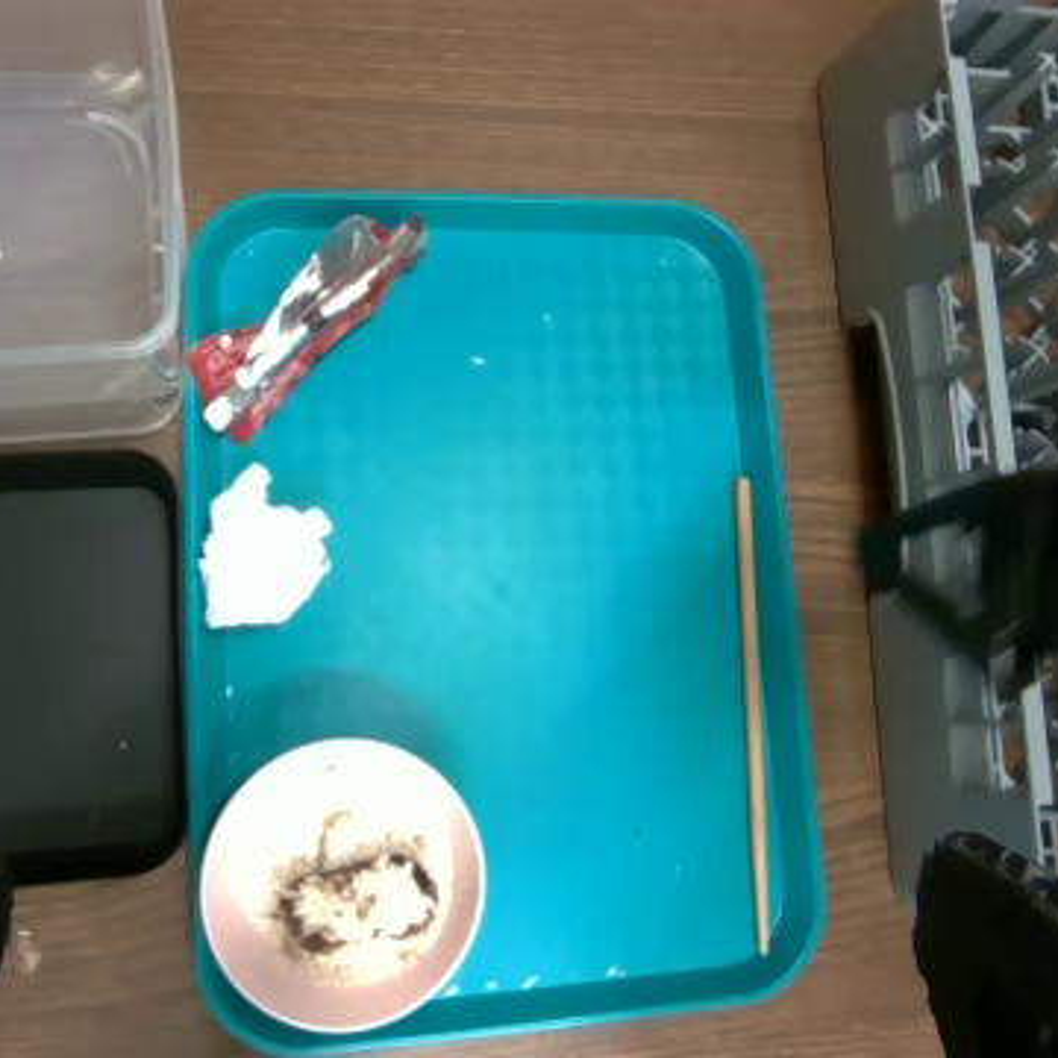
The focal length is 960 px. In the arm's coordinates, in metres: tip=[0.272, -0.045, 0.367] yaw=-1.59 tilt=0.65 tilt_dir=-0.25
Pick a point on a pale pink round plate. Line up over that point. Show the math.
Pale pink round plate: pixel (357, 777)
Spot straight below the gripper: (329, 739)
Offset right in the picture: about 0.013 m
Offset up in the picture: about -0.018 m
Picture right, in the arm's axes = (cos(yaw), sin(yaw)) = (cos(-1.59), sin(-1.59)) = (-0.019, -1.000)
Picture up, in the arm's axes = (-sin(yaw), cos(yaw)) = (1.000, -0.019)
Move = offset right * picture right + offset up * picture up = 0.013 * (-0.019, -1.000) + (-0.018) * (1.000, -0.019) = (-0.018, -0.013) m
New position = tip + move = (0.272, -0.045) + (-0.018, -0.013) = (0.254, -0.058) m
Length of the move = sqrt((-0.018)^2 + (-0.013)^2) = 0.022 m
Lined up before moving (within 0.02 m)? 0.022 >= 0.02, so no
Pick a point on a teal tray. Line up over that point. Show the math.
Teal tray: pixel (518, 439)
Spot straight below the gripper: (329, 739)
Offset right in the picture: about 0.093 m
Offset up in the picture: about 0.152 m
Picture right, in the arm's axes = (cos(yaw), sin(yaw)) = (cos(-1.59), sin(-1.59)) = (-0.019, -1.000)
Picture up, in the arm's axes = (-sin(yaw), cos(yaw)) = (1.000, -0.019)
Move = offset right * picture right + offset up * picture up = 0.093 * (-0.019, -1.000) + 0.152 * (1.000, -0.019) = (0.150, -0.096) m
New position = tip + move = (0.272, -0.045) + (0.150, -0.096) = (0.422, -0.141) m
Length of the move = sqrt(0.150^2 + (-0.096)^2) = 0.178 m
Lined up before moving (within 0.02 m)? 0.178 >= 0.02, so no
